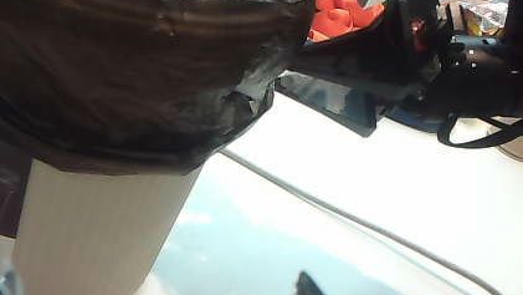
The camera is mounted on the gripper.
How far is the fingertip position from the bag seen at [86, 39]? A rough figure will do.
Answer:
About 146 millimetres.
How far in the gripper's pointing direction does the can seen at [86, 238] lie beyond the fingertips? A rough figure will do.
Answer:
About 169 millimetres.
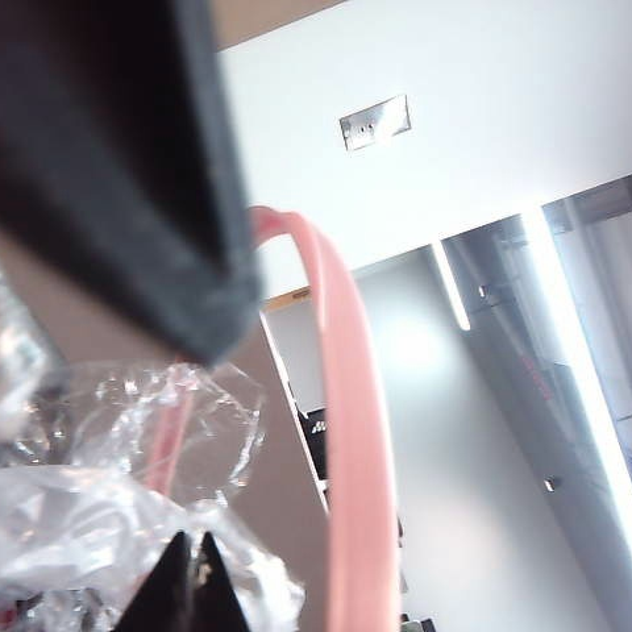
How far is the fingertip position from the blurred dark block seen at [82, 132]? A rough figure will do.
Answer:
About 74 millimetres.
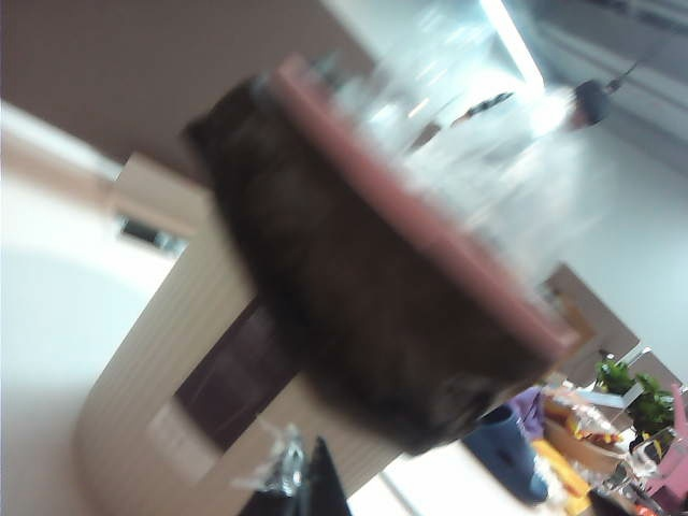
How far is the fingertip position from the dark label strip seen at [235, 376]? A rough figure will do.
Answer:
About 178 millimetres.
